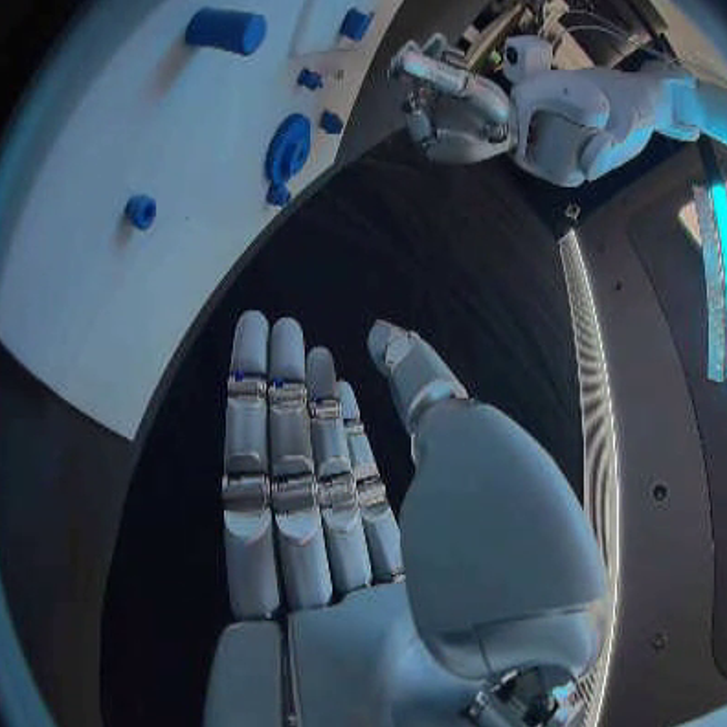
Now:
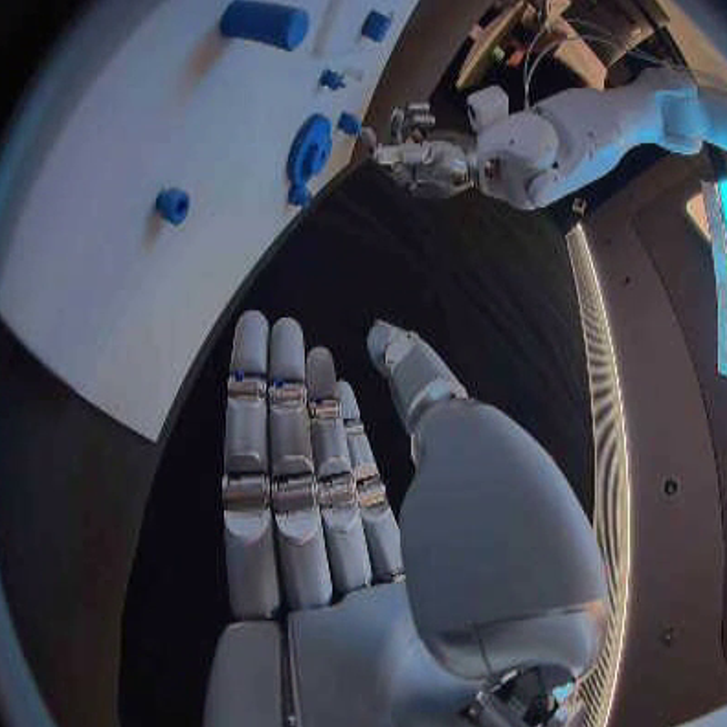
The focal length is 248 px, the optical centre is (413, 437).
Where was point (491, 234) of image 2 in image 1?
[482, 237]
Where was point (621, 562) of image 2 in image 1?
[610, 566]
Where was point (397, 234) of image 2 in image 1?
[387, 235]
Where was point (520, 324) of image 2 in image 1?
[510, 327]
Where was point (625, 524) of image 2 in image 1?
[614, 528]
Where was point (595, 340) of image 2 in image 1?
[586, 345]
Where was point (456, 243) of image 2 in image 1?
[446, 245]
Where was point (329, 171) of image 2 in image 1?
[311, 171]
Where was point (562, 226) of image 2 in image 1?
[555, 231]
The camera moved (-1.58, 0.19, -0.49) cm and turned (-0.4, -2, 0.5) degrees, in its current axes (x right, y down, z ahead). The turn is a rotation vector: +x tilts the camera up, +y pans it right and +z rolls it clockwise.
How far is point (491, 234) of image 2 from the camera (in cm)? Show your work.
Match in image 1: (482, 237)
Lens distortion: too large to triangulate
Depth ~ 118.9 cm
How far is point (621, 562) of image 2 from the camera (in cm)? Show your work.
Match in image 1: (610, 566)
Lens distortion: too large to triangulate
Depth ~ 102.3 cm
